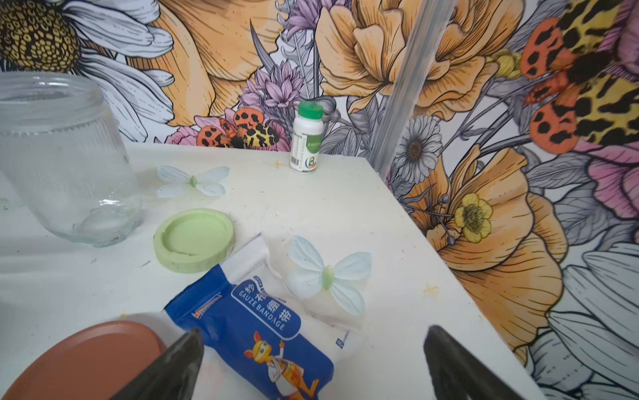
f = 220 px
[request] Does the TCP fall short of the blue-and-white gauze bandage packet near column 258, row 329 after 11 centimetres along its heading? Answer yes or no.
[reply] no
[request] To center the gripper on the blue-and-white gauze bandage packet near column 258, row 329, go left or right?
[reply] left
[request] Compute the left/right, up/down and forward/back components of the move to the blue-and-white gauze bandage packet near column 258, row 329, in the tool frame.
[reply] left 4.2 centimetres, down 6.1 centimetres, forward 4.9 centimetres
